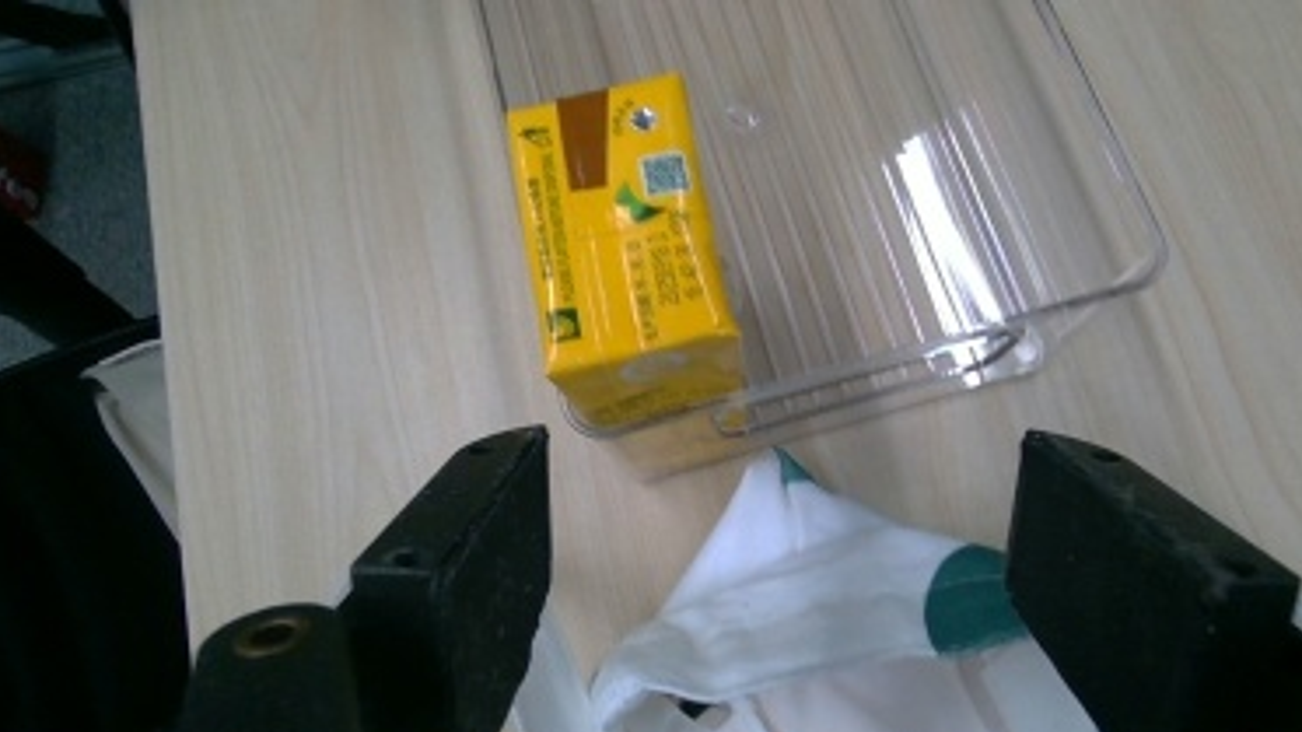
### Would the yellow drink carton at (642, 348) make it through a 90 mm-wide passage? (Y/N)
Y

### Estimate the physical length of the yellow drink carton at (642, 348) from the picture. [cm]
7.3 cm

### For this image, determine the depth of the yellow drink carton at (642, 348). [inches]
6.0 in

